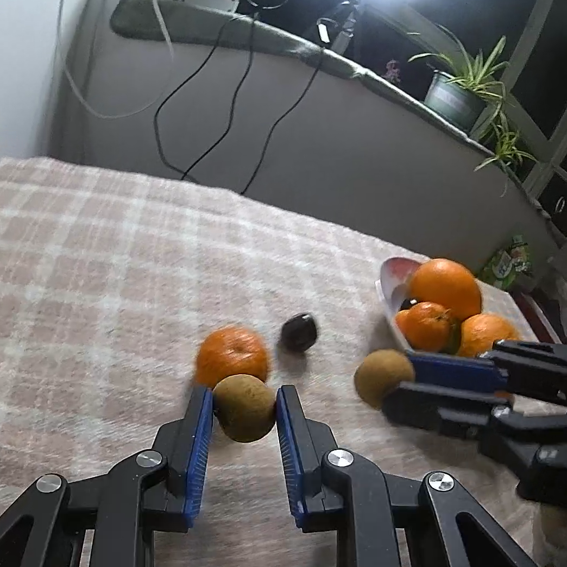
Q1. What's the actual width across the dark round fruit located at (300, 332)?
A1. 2.5 centimeters

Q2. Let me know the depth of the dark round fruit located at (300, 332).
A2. 20.4 centimeters

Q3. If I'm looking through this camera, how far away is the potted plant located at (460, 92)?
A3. 51.9 centimeters

